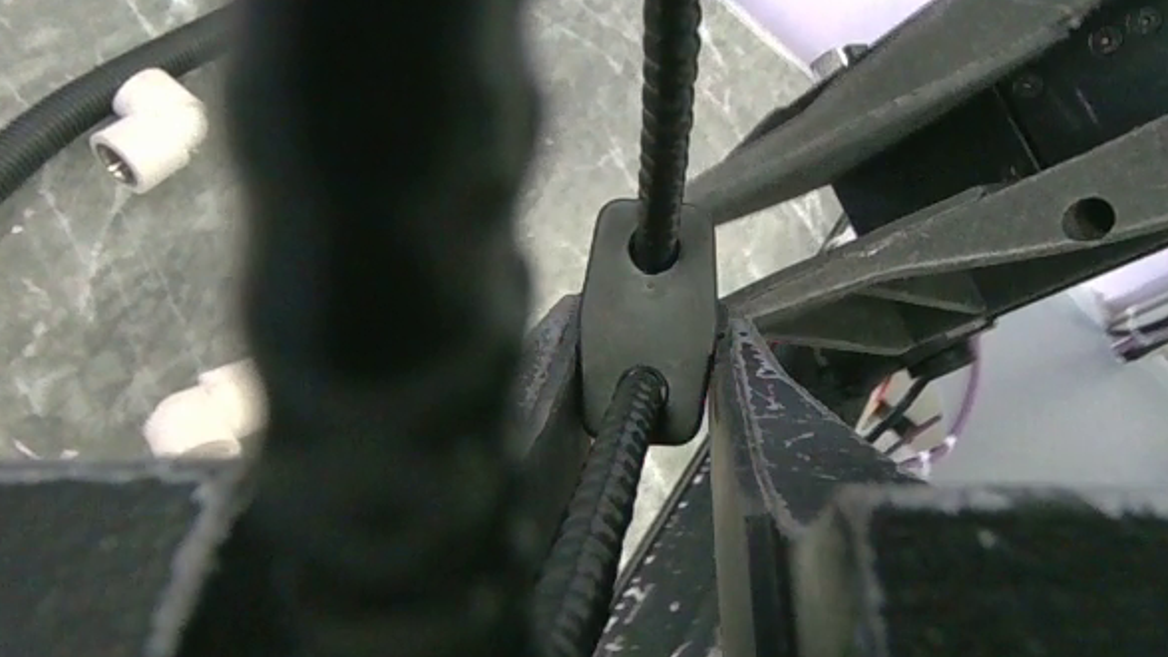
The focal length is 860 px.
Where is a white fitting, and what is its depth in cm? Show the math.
Position in the image: (146, 144)
Endpoints: (112, 172), (186, 88)
Apparent size = sqrt((186 - 112)^2 + (172 - 88)^2) = 112 px
Physical size ≈ 5.8 cm
Depth = focal length * physical size / apparent size = 860 * 5.8 / 112 = 44.5 cm
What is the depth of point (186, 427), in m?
0.394
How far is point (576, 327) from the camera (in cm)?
12.5
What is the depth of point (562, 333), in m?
0.122
